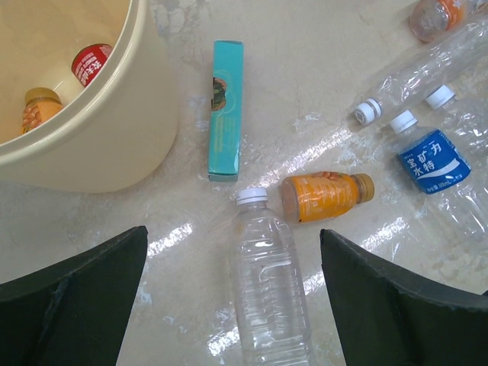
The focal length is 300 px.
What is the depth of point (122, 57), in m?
0.192
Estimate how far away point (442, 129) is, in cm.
43.0
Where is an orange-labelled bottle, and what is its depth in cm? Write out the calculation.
Position in the image: (324, 194)
Edge pixels: (282, 201), (373, 188)
Span in the image = sqrt((373 - 282)^2 + (201 - 188)^2) = 92 px
Real span: about 12.2 cm
Distance = focal length * real span / span in the image = 300 * 12.2 / 92 = 39.8 cm
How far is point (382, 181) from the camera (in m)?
0.436
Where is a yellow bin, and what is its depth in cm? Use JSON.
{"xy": [112, 133], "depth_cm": 23.7}
